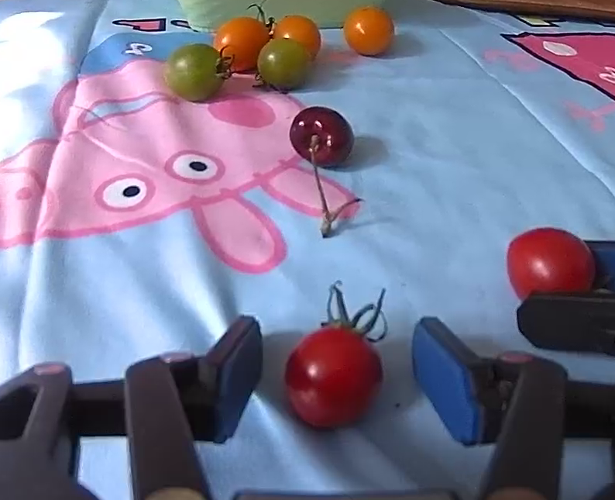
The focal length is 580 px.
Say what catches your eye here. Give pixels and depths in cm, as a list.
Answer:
- stemmed red tomato [333, 376]: 14.1 cm
- dark cherry [321, 136]: 22.9 cm
- blue cartoon-print sheet [486, 146]: 25.9 cm

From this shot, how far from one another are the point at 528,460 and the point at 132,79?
0.929 feet

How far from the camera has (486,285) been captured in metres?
0.193

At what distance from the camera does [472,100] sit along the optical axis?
29.3 centimetres

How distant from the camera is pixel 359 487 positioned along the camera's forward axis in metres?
0.138

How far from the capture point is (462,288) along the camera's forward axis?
0.191 m

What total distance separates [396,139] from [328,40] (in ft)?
0.405

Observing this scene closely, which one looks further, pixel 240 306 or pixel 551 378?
pixel 240 306

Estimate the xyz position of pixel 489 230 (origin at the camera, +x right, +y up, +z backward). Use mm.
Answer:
(70, 7, -214)

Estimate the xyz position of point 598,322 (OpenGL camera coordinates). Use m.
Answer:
(0.082, -0.022, -0.148)

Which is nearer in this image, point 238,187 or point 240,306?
point 240,306

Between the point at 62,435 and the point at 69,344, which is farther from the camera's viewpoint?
the point at 69,344

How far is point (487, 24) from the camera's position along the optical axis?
1.316ft

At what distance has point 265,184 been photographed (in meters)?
0.228

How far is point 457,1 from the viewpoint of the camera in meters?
0.438

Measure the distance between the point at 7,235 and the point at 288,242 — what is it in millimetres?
106

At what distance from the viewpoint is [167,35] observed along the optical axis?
351mm

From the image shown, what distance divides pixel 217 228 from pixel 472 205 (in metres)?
0.100
